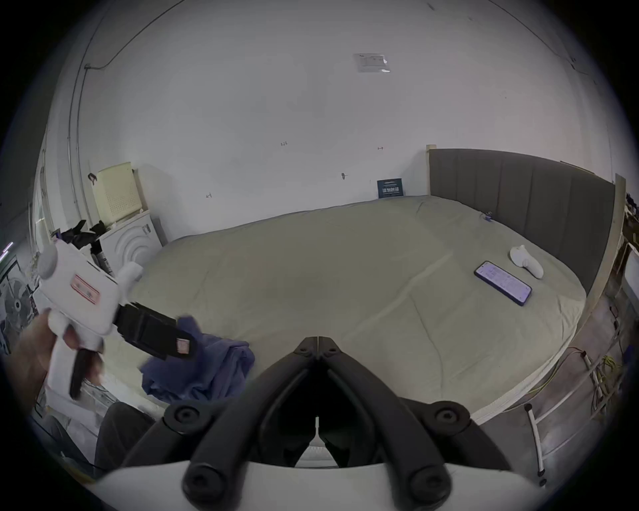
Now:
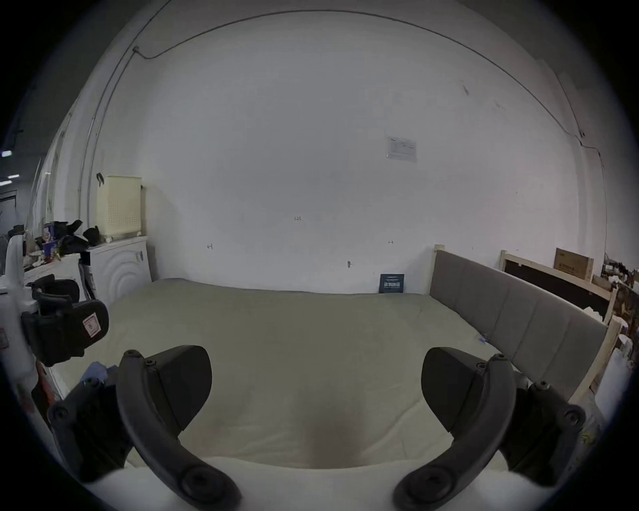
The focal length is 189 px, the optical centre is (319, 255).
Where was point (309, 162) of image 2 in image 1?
[283, 92]
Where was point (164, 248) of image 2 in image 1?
[167, 214]
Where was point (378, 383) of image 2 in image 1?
[381, 258]
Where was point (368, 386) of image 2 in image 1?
[371, 261]
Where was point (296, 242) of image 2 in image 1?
[287, 166]
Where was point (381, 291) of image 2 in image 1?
[381, 197]
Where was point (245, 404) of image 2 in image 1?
[248, 297]
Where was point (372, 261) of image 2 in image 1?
[365, 169]
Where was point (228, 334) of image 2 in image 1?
[234, 254]
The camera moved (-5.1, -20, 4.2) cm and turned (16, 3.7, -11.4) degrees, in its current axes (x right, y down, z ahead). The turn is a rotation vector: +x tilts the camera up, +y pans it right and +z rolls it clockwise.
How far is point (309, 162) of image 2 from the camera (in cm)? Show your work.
Same point in image 1: (283, 92)
Lens distortion: too large to triangulate
Depth by eye ~ 109.7 cm
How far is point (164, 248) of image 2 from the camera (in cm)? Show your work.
Same point in image 1: (167, 214)
Lens distortion: too large to triangulate
Depth by eye ~ 122.5 cm
